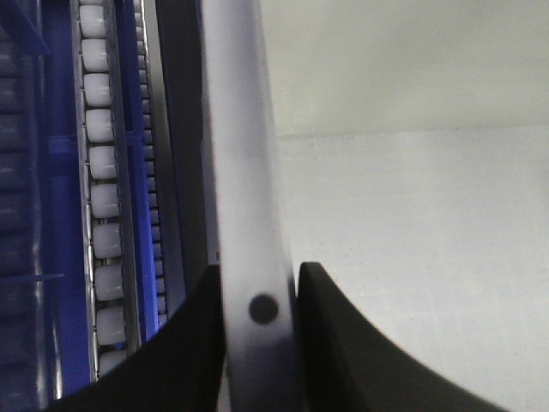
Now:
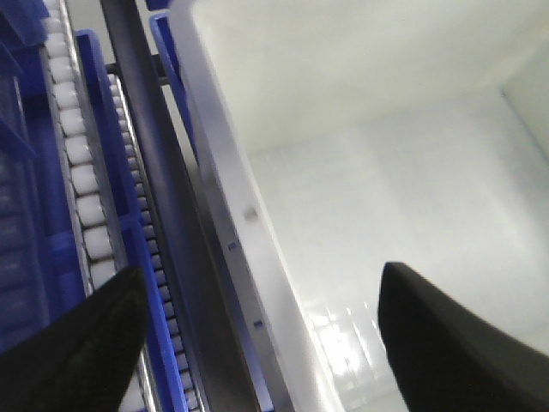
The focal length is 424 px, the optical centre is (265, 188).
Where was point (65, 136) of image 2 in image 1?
[82, 36]
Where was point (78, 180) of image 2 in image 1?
[90, 91]
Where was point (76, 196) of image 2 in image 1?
[87, 107]
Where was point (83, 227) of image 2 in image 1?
[89, 143]
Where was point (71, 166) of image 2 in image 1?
[85, 72]
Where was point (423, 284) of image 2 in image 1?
on the gripper
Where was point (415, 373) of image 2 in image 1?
on the gripper
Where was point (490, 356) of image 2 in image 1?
on the gripper
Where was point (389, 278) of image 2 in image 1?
on the gripper
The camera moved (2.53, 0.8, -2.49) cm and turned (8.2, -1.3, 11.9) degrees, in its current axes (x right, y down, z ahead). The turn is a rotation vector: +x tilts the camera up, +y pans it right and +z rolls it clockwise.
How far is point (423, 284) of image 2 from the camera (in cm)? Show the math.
Same point in image 1: it moves with the camera, so can't triangulate
Estimated depth ≈ 10.5 cm
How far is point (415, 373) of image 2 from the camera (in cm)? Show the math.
Same point in image 1: it moves with the camera, so can't triangulate
Estimated depth ≈ 9.8 cm
